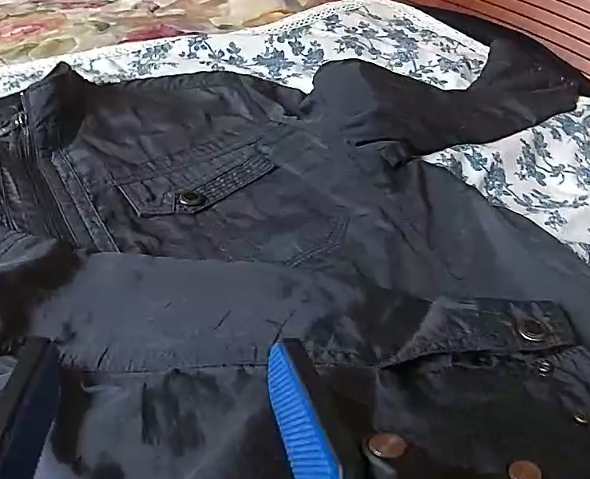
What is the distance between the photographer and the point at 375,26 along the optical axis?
0.677m

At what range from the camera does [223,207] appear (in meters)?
0.318

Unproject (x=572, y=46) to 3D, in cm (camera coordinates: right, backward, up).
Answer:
(49.2, -69.2, 30.6)

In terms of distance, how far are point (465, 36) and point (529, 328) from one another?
57.9 cm

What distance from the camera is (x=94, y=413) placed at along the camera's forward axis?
0.164m

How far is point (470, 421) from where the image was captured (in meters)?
0.169

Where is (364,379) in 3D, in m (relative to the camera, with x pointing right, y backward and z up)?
(0.030, -0.191, -0.055)

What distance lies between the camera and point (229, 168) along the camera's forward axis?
35.4cm

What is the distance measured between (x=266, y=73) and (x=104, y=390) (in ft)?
1.474

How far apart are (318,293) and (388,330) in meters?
0.039

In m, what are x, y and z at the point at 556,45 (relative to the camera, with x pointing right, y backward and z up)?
(0.473, -0.714, 0.314)

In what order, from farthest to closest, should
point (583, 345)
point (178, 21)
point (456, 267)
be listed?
point (178, 21), point (456, 267), point (583, 345)

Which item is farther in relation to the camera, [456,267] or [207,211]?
[207,211]

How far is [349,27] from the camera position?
2.223 feet

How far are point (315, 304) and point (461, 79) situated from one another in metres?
0.449

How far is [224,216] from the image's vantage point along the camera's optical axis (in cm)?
31.1

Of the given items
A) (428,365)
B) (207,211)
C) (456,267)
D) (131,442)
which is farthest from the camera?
(207,211)

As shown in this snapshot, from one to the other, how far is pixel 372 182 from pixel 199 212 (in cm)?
12.0

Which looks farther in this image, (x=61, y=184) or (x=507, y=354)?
(x=61, y=184)

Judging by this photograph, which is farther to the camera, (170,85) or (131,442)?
(170,85)

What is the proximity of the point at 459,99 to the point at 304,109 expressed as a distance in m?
0.162

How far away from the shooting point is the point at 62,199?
0.303 metres

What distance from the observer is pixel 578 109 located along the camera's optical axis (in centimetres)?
51.4
